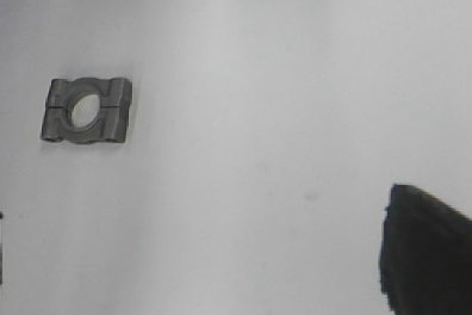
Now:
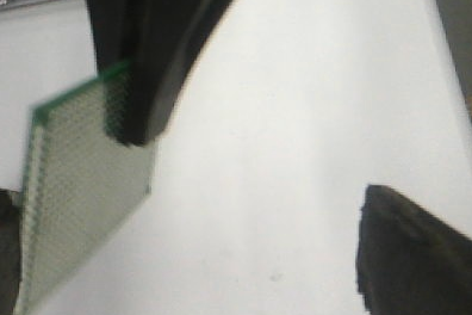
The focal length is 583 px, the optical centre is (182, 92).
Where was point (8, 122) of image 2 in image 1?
[71, 16]
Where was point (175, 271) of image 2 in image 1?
[209, 177]
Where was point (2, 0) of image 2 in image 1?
out of view
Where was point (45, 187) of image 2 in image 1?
moved
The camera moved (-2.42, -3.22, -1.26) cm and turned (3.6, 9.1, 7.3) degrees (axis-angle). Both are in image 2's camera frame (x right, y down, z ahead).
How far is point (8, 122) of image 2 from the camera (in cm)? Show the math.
Match in image 1: (71, 16)
Lens distortion: small
Without the rotation = (71, 16) rotated by (-3.6, -9.1, -7.3) degrees = (-35, 72)
Disparity in y = 72 - 122 = -50 px
Pixels from centre = 72 - 92 = -20 px
Depth = (focal length * move down - pixels from centre * move ahead) / disparity = (583 * (-3.22) - (-20) * (-1.26)) / (-50) = (-1877.26 - 25.2) / (-50) = -1902.46 / (-50) = 38.0 cm
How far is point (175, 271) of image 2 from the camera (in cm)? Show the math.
Match in image 1: (209, 177)
Lens distortion: small
Without the rotation = (209, 177) rotated by (-3.6, -9.1, -7.3) degrees = (129, 217)
Disparity in y = 217 - 271 = -54 px
Pixels from centre = 217 - 92 = 125 px
Depth = (focal length * move down - pixels from centre * move ahead) / disparity = (583 * (-3.22) - 125 * (-1.26)) / (-54) = (-1877.26 - (-157.5)) / (-54) = -1719.76 / (-54) = 31.8 cm
